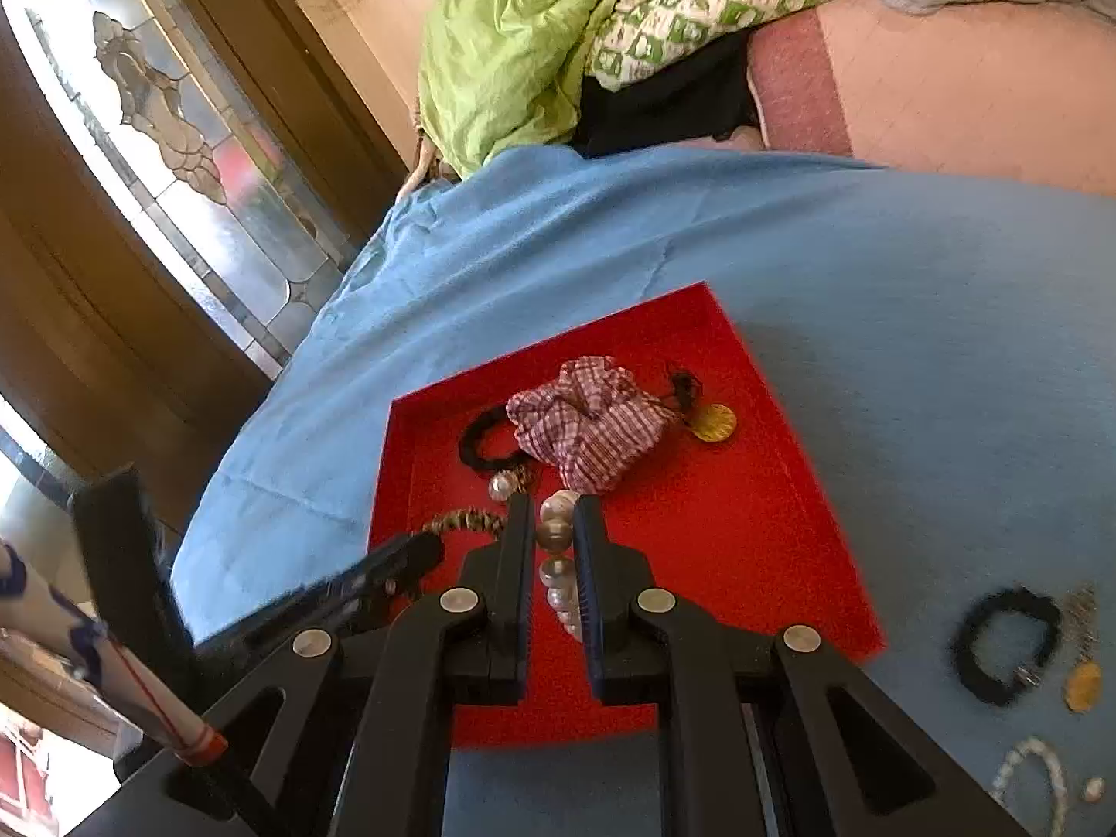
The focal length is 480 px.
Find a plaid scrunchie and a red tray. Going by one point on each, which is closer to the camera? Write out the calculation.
Plaid scrunchie: pixel (592, 421), depth ≈ 26.0 cm
Red tray: pixel (733, 525), depth ≈ 21.2 cm
Depths: 21.2 < 26.0
Closer to the camera: red tray
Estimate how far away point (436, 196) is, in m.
0.609
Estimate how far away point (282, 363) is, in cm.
90.0
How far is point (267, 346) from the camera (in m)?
0.869
